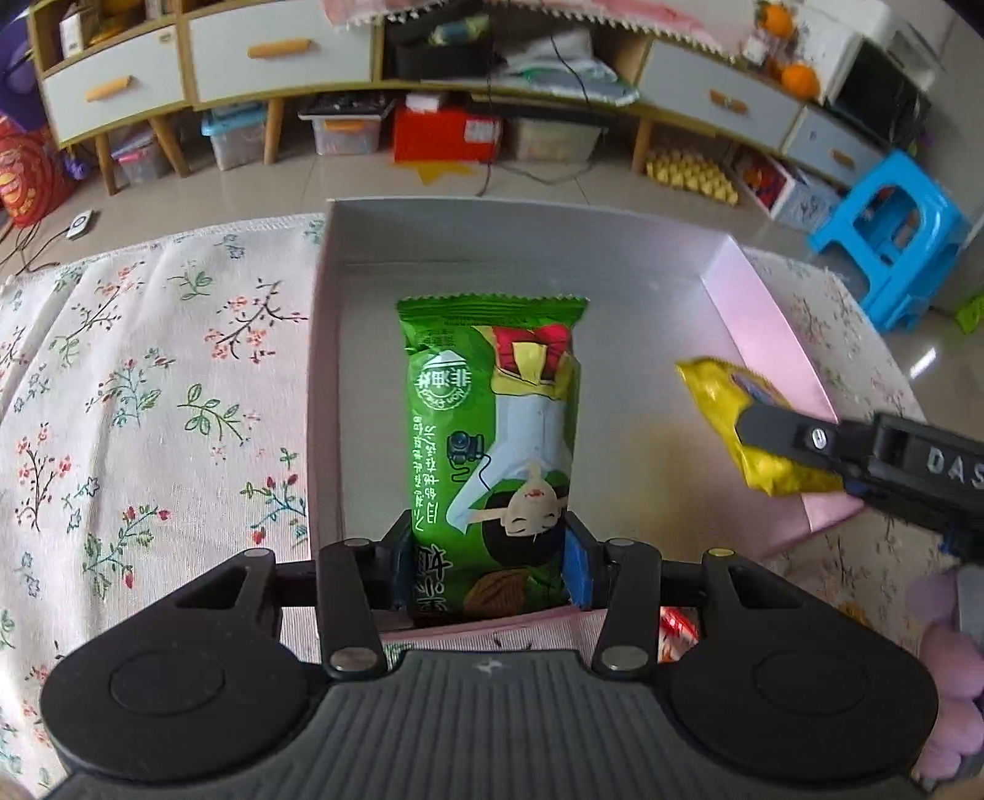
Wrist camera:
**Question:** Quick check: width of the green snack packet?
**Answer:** 4.2 cm

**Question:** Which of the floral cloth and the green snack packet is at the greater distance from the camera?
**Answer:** the floral cloth

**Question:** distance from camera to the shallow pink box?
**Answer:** 23.2 cm

